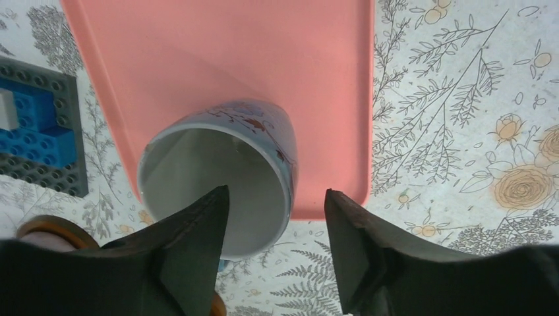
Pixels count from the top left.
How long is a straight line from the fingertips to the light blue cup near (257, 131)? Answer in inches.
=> 1.5 in
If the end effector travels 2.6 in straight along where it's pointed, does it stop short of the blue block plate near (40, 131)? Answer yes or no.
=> yes
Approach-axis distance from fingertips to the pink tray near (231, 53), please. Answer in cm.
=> 11.7 cm
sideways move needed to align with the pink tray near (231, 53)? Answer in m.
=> 0.035 m to the left
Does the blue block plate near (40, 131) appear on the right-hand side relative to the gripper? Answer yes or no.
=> no
